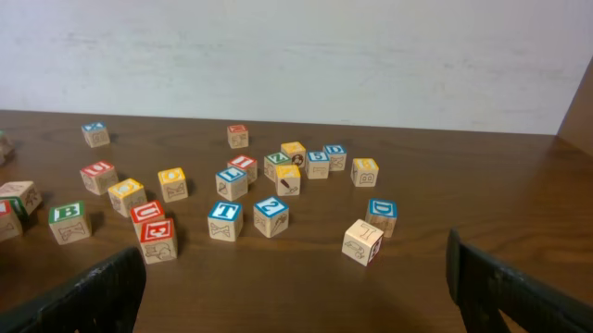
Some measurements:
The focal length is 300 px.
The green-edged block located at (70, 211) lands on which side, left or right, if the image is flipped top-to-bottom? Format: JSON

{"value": "left"}

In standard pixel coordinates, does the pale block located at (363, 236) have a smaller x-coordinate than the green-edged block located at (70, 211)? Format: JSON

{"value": "no"}

